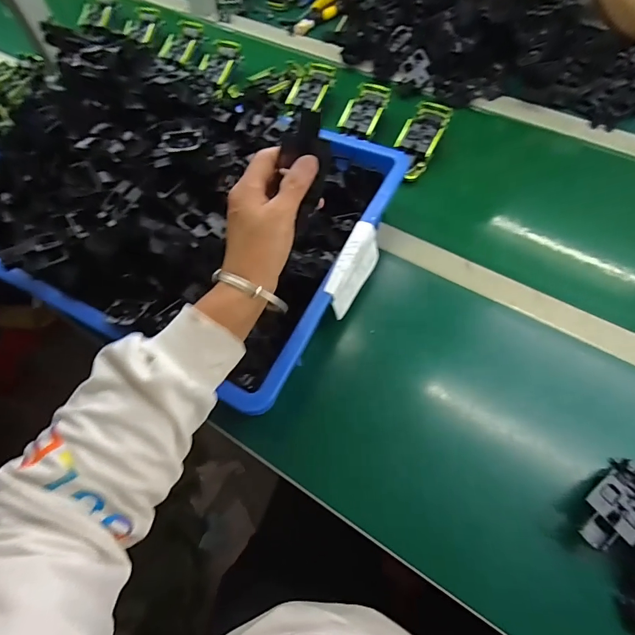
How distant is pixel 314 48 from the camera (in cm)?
75.9

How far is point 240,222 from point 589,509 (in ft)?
1.27

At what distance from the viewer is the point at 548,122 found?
0.61 metres

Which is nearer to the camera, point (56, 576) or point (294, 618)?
point (56, 576)

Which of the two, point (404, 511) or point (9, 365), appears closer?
point (404, 511)

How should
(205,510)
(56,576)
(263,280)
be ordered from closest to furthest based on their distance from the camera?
(56,576) < (263,280) < (205,510)

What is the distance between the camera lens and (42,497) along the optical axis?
23.1 centimetres

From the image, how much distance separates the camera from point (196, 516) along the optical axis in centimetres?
96.6

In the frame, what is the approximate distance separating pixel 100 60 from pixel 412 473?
2.145 feet

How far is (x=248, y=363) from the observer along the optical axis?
0.37 meters

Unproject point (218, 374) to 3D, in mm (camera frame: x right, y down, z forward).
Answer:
(-80, 47, 310)

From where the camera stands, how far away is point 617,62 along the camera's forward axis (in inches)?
24.93

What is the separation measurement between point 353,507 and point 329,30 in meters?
0.87

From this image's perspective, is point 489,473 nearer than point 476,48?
Yes

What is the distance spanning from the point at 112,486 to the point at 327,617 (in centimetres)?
25.4

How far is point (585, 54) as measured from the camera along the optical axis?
65.9 centimetres

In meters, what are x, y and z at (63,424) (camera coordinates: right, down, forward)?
(-0.170, 0.072, 0.255)

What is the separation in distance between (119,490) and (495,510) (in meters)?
0.47

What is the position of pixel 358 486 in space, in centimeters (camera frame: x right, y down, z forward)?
(6.2, 25.5, 57.4)

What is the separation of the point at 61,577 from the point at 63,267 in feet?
0.98

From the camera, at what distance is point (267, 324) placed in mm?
387

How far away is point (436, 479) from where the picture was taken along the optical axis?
56.3cm

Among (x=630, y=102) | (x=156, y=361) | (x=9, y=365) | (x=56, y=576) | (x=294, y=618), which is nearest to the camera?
(x=56, y=576)
